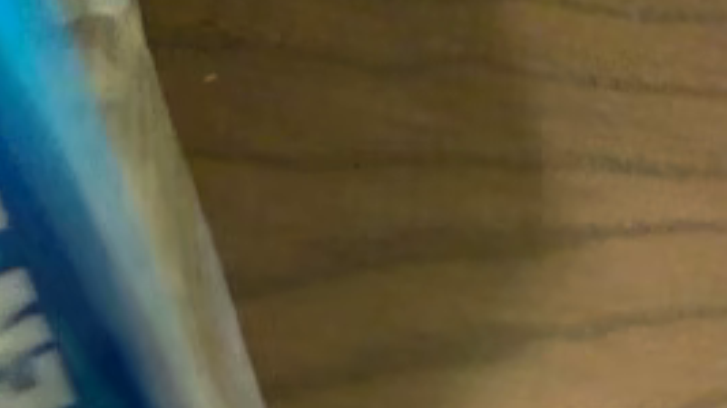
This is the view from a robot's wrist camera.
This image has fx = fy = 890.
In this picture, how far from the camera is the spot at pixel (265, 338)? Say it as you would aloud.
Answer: sixteen centimetres
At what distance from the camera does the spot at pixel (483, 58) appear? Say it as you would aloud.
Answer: sixteen centimetres
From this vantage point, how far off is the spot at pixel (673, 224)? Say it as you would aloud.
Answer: eighteen centimetres
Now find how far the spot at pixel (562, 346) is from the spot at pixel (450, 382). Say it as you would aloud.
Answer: two centimetres
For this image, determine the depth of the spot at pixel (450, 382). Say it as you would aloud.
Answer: seventeen centimetres
